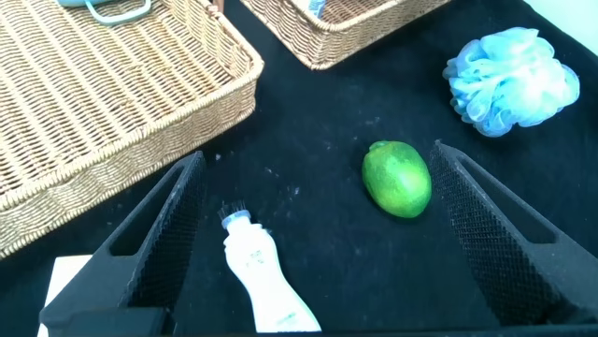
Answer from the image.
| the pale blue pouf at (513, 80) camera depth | 35.2 centimeters. |
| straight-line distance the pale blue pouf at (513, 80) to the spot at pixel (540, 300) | 37.3 centimeters. |
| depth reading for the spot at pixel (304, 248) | 29.4 centimeters. |
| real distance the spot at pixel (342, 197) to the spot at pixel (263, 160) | 9.4 centimeters. |
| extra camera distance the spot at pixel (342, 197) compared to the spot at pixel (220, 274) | 5.9 centimeters. |
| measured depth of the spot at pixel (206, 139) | 32.3 centimeters. |
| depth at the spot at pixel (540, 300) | 6.9 centimeters. |
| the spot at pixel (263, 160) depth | 32.9 centimeters. |
